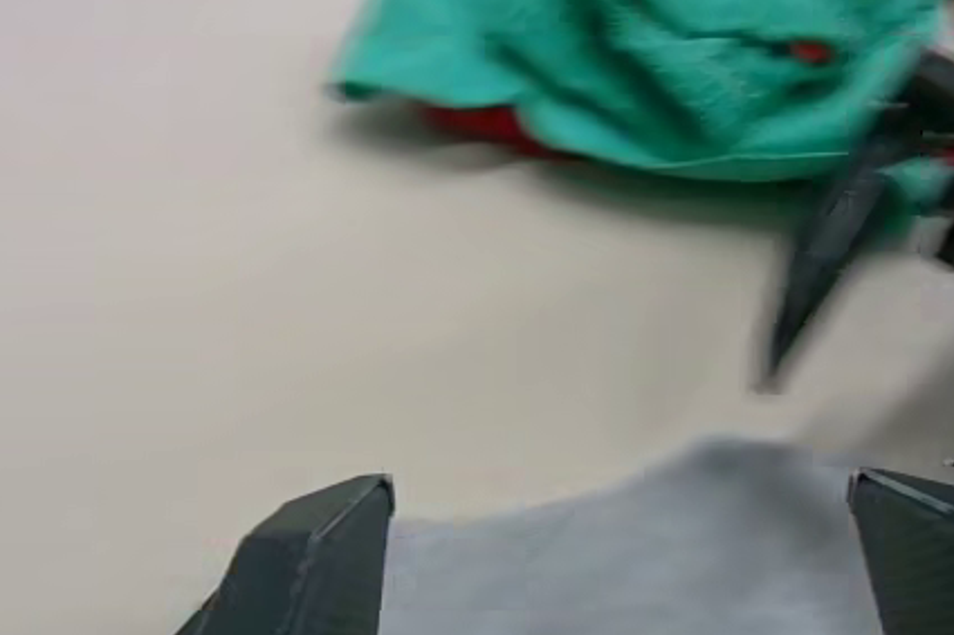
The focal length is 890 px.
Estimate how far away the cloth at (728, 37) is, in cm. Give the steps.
Real span ≈ 23.1 cm
Endpoints: (353, 37), (934, 37)
Span in pixels = 934 - 353 = 581 px
Depth = focal length · real span / span in pixels = 890 · 23.1 / 581 = 35.4 cm
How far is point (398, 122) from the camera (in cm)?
37.0
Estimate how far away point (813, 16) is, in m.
0.339
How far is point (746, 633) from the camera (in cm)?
20.0
